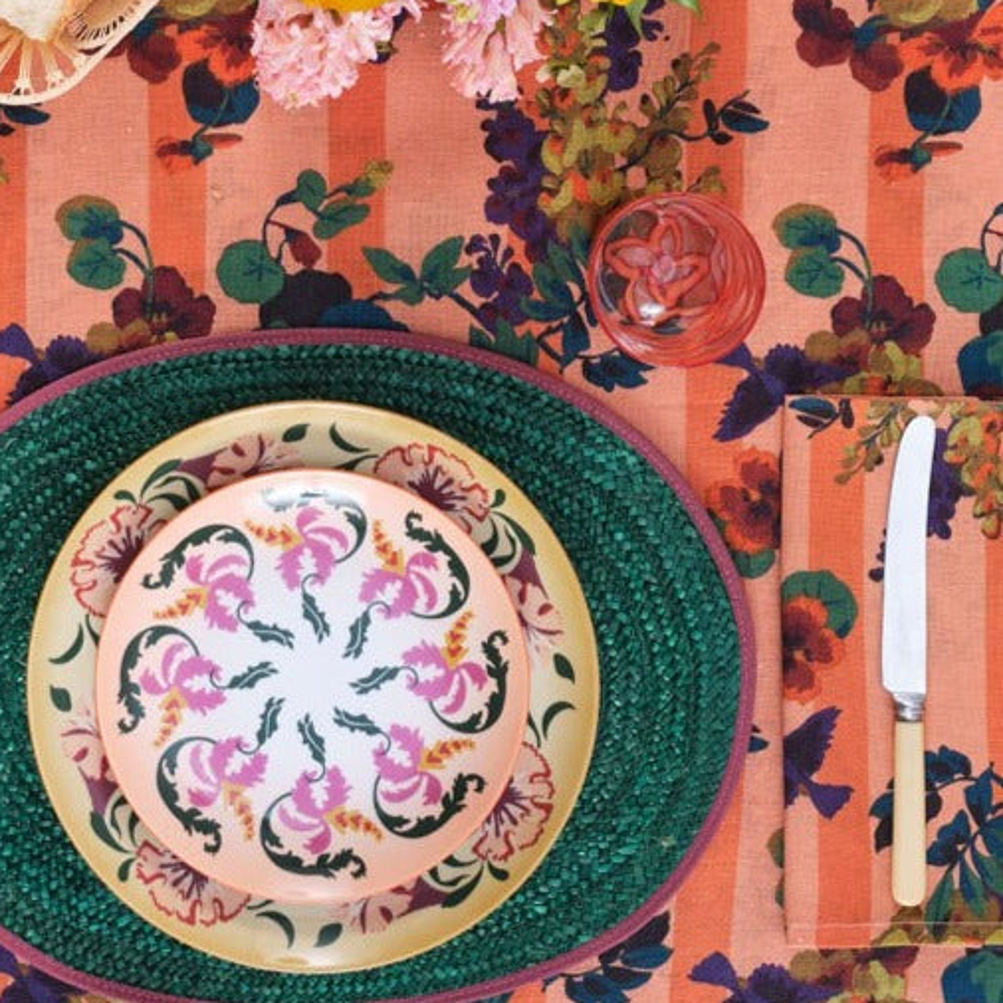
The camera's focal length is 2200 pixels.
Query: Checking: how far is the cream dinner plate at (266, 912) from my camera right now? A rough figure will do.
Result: 110 cm
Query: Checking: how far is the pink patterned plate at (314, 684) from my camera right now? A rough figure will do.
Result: 110 cm
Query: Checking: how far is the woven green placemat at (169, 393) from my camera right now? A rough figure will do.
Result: 108 cm
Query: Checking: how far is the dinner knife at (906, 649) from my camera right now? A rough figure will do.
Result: 109 cm
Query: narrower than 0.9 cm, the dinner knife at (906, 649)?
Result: No
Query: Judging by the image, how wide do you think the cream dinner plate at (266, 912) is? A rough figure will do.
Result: 28 cm
